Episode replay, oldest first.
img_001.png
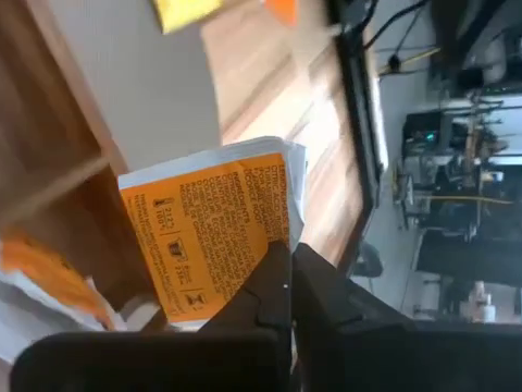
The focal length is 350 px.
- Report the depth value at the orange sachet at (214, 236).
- 11.5 centimetres
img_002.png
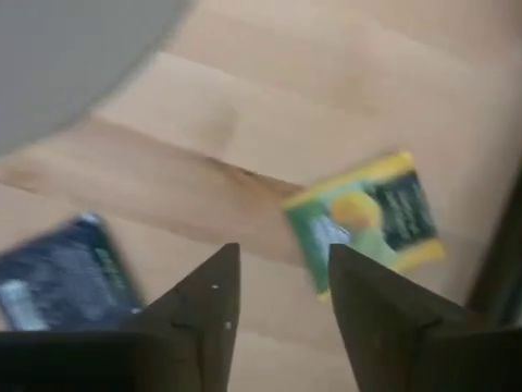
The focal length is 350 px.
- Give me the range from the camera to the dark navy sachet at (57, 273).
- 19.0 centimetres
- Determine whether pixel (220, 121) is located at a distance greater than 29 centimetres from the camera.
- No
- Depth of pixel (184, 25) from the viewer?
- 18.2 centimetres
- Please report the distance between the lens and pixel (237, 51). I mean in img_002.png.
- 18.6 centimetres
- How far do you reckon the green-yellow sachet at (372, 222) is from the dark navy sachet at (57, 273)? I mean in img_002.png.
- 17.8 centimetres
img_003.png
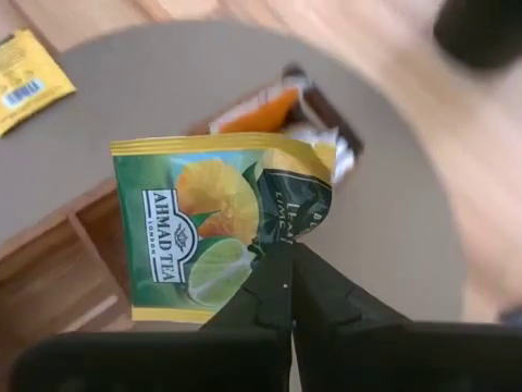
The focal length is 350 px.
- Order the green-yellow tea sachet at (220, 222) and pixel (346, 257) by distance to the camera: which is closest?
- The green-yellow tea sachet at (220, 222)
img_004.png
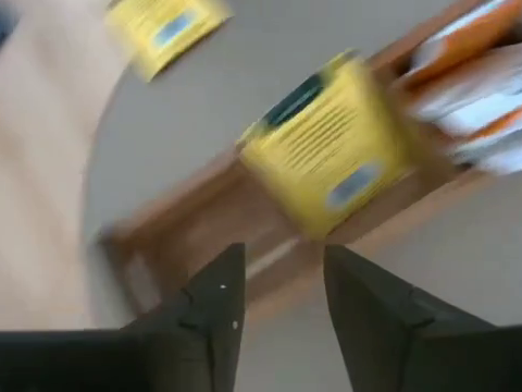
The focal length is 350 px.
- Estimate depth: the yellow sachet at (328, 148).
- 17.6 centimetres
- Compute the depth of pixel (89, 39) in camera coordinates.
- 26.3 centimetres
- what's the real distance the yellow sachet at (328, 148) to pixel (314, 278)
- 6.4 centimetres
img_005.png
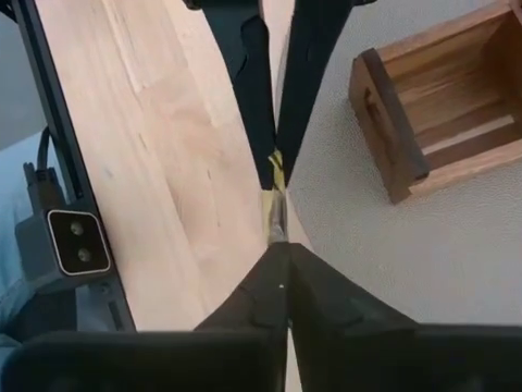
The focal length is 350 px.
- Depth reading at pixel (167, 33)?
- 26.9 centimetres
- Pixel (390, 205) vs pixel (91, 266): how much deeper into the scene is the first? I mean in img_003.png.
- 3.7 centimetres
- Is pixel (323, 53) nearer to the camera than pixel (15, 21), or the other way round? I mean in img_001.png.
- Pixel (15, 21)
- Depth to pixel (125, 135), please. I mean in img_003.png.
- 26.3 centimetres
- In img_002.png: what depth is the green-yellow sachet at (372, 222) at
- 20.3 centimetres
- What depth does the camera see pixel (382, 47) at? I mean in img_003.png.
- 30.7 centimetres
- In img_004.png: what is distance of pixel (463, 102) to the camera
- 14.6 centimetres
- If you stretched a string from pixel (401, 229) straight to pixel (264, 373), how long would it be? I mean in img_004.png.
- 11.5 centimetres
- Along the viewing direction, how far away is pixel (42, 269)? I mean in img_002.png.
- 19.0 centimetres
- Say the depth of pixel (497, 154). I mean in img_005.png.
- 17.0 centimetres
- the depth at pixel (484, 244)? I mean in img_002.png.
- 21.1 centimetres
